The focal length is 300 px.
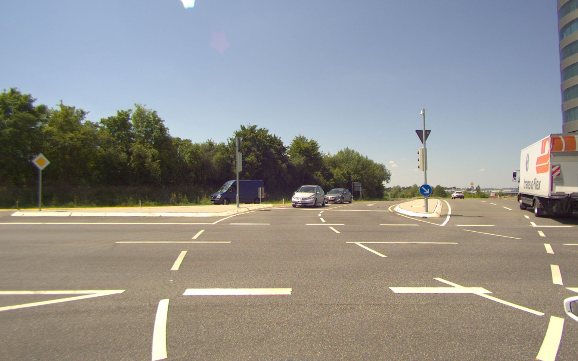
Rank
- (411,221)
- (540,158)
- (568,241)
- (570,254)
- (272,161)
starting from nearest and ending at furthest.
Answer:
(570,254) → (568,241) → (411,221) → (540,158) → (272,161)

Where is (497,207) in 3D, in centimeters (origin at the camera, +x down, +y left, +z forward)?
(148, -1280, 1841)

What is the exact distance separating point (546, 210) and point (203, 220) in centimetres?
1558

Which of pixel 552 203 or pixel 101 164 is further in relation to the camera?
pixel 101 164

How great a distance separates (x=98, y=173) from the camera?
100ft

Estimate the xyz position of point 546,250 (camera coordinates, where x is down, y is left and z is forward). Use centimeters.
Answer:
(155, -610, 707)

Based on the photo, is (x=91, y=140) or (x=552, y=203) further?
(x=91, y=140)

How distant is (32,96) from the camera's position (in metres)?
28.9

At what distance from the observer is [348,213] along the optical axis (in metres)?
14.9

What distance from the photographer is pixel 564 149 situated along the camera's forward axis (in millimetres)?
11862

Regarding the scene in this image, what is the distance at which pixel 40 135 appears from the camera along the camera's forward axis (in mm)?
28173

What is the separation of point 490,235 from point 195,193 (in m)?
30.6

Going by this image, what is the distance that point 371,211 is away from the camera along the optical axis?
16.1 m

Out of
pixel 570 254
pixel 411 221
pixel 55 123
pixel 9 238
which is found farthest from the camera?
pixel 55 123

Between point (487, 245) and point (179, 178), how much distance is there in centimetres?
3341

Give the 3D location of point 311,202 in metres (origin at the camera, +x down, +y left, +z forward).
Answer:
(1.39, -1.42, 21.07)

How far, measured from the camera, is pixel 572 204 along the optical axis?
39.6 feet

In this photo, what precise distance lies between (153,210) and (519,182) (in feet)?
72.2

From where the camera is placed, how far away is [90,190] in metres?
28.2

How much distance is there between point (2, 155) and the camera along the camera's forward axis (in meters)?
24.8

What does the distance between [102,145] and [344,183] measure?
48.9m

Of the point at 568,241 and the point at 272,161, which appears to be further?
the point at 272,161

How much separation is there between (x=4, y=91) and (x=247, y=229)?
3051cm
